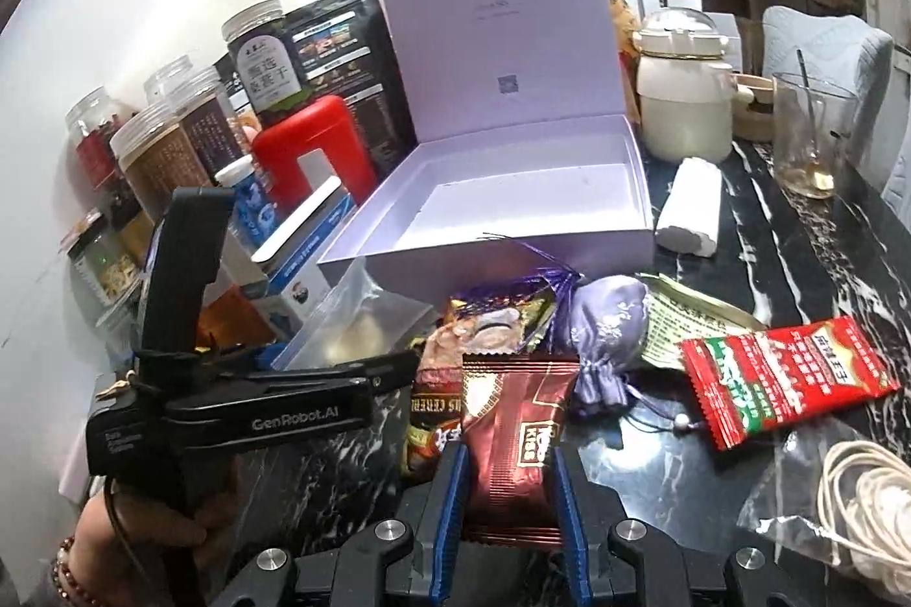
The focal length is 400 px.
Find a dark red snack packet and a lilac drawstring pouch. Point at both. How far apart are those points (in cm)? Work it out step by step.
Dark red snack packet: at (513, 397), depth ≈ 13.1 cm
Lilac drawstring pouch: at (607, 312), depth ≈ 18.2 cm
Gap in the image plane ≈ 5.5 cm
Depth gap = 18.2 − 13.1 = 5.1 cm
Distance = √(gap in the image plane² + depth gap²) = √(5.5² + 5.1²) = 7.5 cm
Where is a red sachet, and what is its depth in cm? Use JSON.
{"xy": [754, 383], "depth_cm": 15.9}
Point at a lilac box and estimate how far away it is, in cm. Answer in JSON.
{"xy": [498, 78], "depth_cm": 32.8}
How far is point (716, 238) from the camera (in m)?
0.25
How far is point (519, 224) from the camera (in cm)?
32.4
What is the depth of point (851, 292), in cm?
20.1
